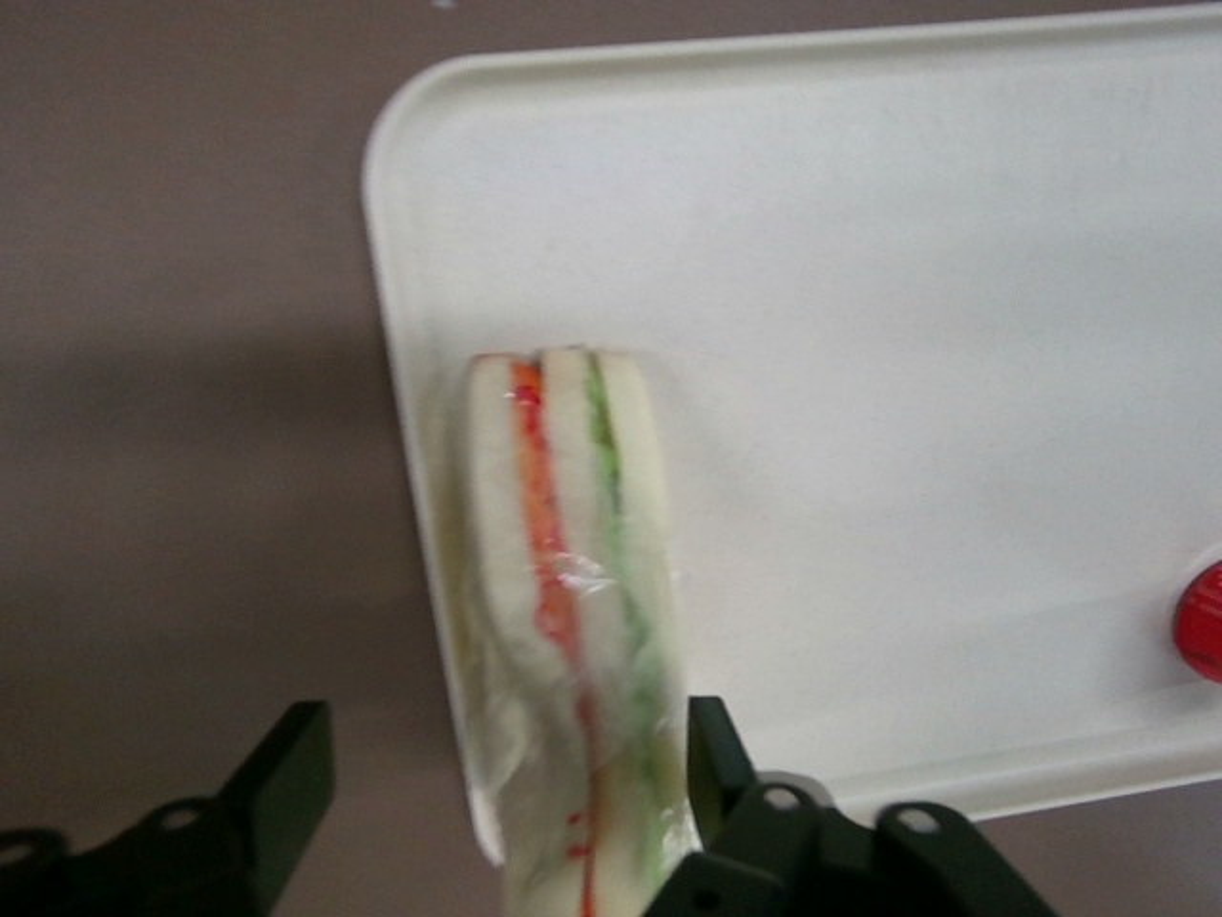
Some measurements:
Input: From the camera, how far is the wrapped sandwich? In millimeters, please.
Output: Approx. 154 mm
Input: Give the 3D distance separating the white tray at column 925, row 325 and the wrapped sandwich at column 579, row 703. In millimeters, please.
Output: Approx. 164 mm
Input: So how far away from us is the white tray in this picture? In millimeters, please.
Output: Approx. 236 mm
